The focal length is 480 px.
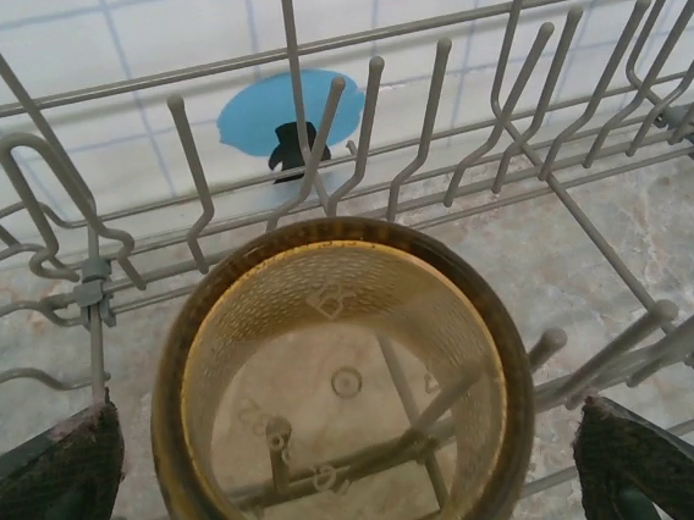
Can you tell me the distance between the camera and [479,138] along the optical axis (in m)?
0.31

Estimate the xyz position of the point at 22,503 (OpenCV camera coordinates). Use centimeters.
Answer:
(-4.6, 3.5, 6.7)

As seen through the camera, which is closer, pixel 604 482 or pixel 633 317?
pixel 604 482

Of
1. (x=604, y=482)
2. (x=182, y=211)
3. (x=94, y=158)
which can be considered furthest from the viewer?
(x=182, y=211)

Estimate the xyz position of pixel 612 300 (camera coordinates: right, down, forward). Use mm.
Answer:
(132, 20, 237)

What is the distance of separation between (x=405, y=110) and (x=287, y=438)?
0.696 ft

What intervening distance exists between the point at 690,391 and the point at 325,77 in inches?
9.45

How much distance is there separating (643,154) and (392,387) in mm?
208

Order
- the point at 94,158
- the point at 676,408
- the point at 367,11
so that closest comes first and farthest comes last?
1. the point at 676,408
2. the point at 367,11
3. the point at 94,158

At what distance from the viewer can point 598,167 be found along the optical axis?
28.7 centimetres

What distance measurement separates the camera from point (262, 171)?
12.38 inches

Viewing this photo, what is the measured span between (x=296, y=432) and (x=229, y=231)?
0.12 m

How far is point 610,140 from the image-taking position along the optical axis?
0.943 feet

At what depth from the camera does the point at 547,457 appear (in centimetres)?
19.4

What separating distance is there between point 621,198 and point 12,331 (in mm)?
339

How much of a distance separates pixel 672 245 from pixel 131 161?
309 millimetres

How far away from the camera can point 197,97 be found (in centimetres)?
26.4

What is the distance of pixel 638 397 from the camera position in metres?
0.21

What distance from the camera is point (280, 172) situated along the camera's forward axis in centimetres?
31.3

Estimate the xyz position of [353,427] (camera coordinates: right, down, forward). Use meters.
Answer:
(0.003, 0.071, 0.202)

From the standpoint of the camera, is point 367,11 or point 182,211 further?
point 182,211

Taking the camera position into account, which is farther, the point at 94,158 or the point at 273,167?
the point at 273,167

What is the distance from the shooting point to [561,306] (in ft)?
0.78
